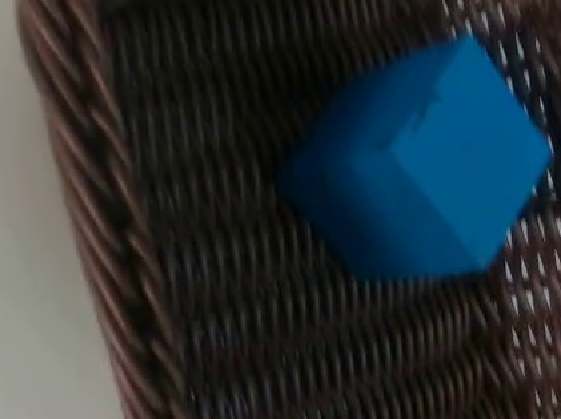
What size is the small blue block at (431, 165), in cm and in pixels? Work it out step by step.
Real size ≈ 6.8 cm
Edge pixels: (336, 250), (511, 95)
Size in pixels = √((511 - 336)² + (250 - 95)²) = 234 px
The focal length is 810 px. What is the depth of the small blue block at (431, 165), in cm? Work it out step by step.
Distance from the camera = focal length · real size / size in pixels = 810 · 6.8 / 234 = 23.5 cm
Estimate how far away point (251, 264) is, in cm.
25.8
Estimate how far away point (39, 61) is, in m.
0.175
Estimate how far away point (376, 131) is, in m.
0.228
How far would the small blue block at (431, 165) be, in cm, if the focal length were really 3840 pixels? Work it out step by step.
Distance from the camera = focal length · real size / size in pixels = 3840 · 6.8 / 234 = 111.6 cm
